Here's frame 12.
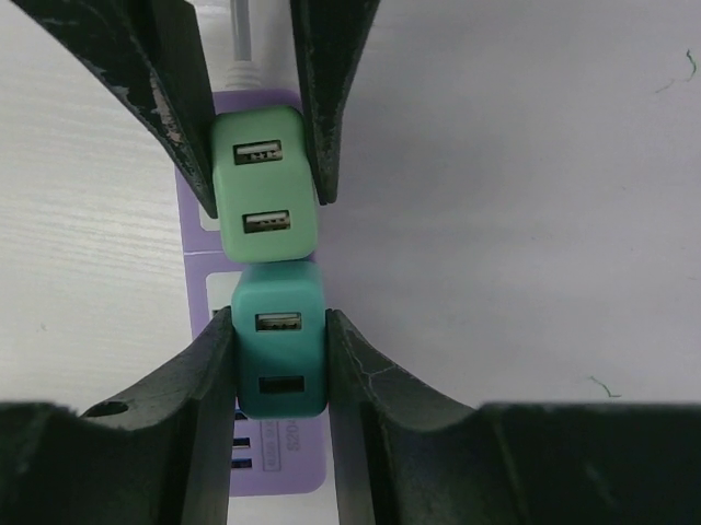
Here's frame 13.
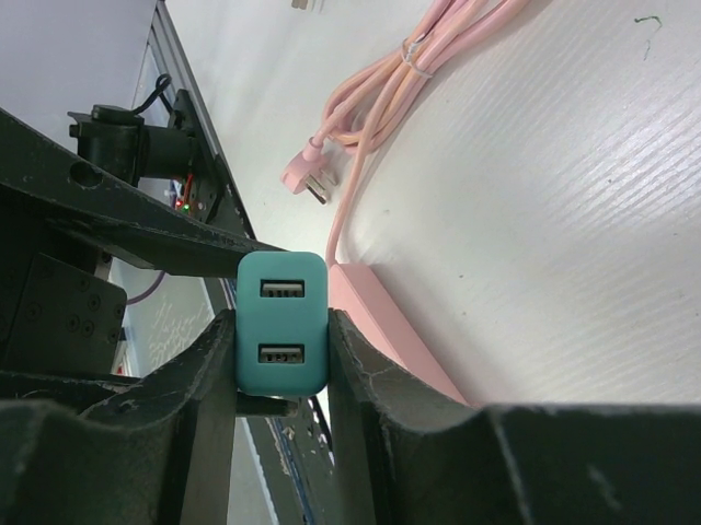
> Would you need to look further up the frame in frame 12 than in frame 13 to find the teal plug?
yes
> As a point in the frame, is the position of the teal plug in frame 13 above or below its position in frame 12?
below
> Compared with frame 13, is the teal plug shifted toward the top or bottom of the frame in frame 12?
top
